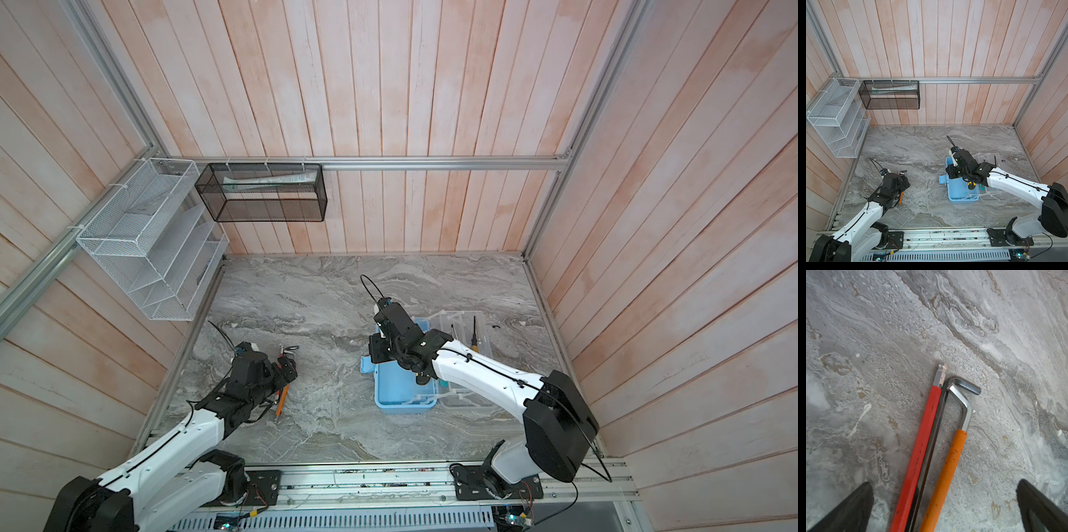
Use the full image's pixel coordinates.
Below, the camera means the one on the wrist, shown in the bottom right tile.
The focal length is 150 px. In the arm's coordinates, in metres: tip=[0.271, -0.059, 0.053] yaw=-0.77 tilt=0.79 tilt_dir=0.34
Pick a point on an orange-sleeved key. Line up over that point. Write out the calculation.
Orange-sleeved key: pixel (950, 465)
Spot straight below the gripper: (925, 476)
Offset right in the image ≈ 0.024 m
Offset up in the image ≈ 0.008 m
Image right, in the arm's axes = (cos(yaw), sin(yaw)) = (cos(-0.77), sin(-0.77)) = (0.718, -0.696)
Image up, in the arm's axes = (-sin(yaw), cos(yaw)) = (0.696, 0.718)
Move = offset right · image right + offset up · image up = 0.024 · (0.718, -0.696) + 0.008 · (0.696, 0.718) = (0.023, -0.011) m
Goal = tip + move = (0.271, -0.059) + (0.023, -0.011) = (0.294, -0.070) m
Distance to move = √(0.023² + (-0.011)²) = 0.025 m
Lined up before the move (within 0.02 m)? 0.025 ≥ 0.02, so no
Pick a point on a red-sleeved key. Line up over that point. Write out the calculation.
Red-sleeved key: pixel (920, 446)
Spot straight below the gripper: (925, 476)
Offset right in the image ≈ -0.005 m
Offset up in the image ≈ 0.024 m
Image right, in the arm's axes = (cos(yaw), sin(yaw)) = (cos(-0.77), sin(-0.77)) = (0.718, -0.696)
Image up, in the arm's axes = (-sin(yaw), cos(yaw)) = (0.696, 0.718)
Move = offset right · image right + offset up · image up = -0.005 · (0.718, -0.696) + 0.024 · (0.696, 0.718) = (0.013, 0.021) m
Goal = tip + move = (0.271, -0.059) + (0.013, 0.021) = (0.284, -0.038) m
Distance to move = √(0.013² + 0.021²) = 0.025 m
Lined up before the move (within 0.02 m)? 0.025 ≥ 0.02, so no
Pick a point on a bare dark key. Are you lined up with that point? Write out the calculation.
Bare dark key: pixel (965, 387)
Spot straight below the gripper: (925, 476)
Offset right in the image ≈ 0.043 m
Offset up in the image ≈ 0.082 m
Image right, in the arm's axes = (cos(yaw), sin(yaw)) = (cos(-0.77), sin(-0.77)) = (0.718, -0.696)
Image up, in the arm's axes = (-sin(yaw), cos(yaw)) = (0.696, 0.718)
Move = offset right · image right + offset up · image up = 0.043 · (0.718, -0.696) + 0.082 · (0.696, 0.718) = (0.088, 0.029) m
Goal = tip + move = (0.271, -0.059) + (0.088, 0.029) = (0.359, -0.030) m
Distance to move = √(0.088² + 0.029²) = 0.093 m
Lined up (within 0.02 m)? 0.093 ≥ 0.02, so no
